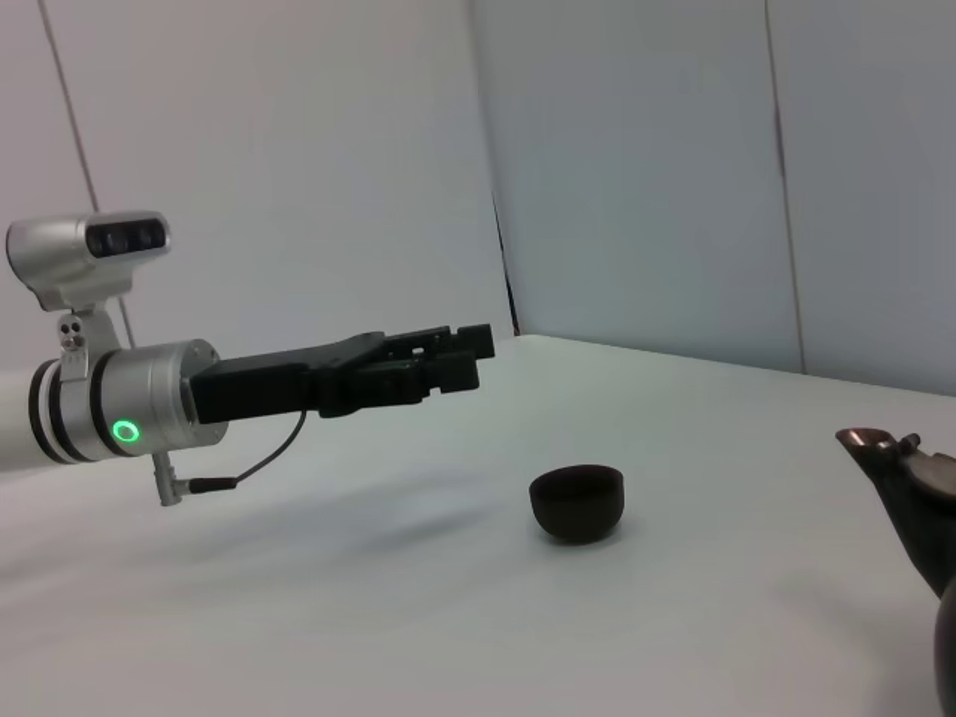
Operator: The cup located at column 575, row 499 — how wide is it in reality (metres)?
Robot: 0.048
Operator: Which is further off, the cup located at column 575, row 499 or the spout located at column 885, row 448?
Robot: cup
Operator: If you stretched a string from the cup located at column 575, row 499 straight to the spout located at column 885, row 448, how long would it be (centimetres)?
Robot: 19.7
